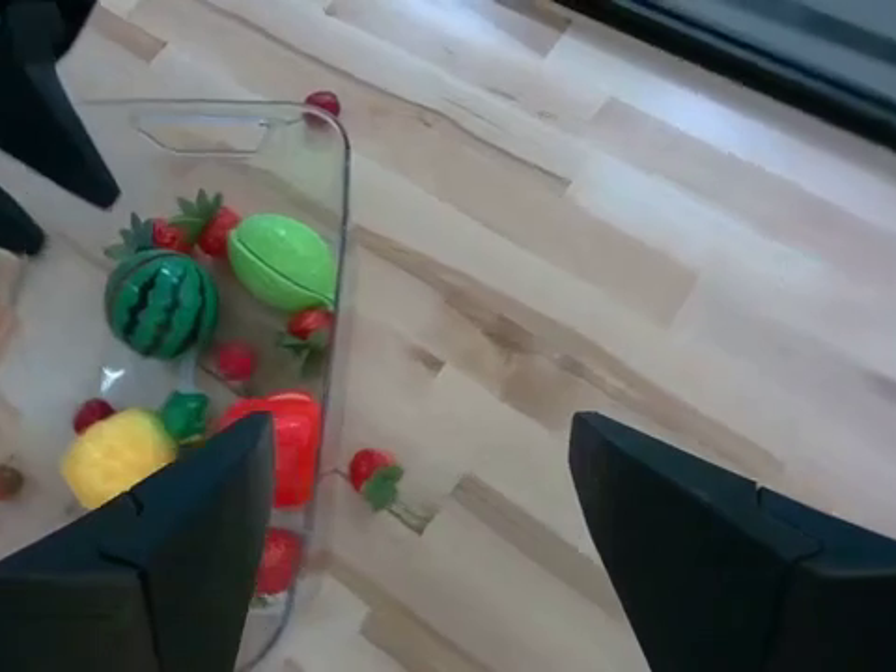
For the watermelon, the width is six centimetres.
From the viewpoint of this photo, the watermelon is thirty-two centimetres away.
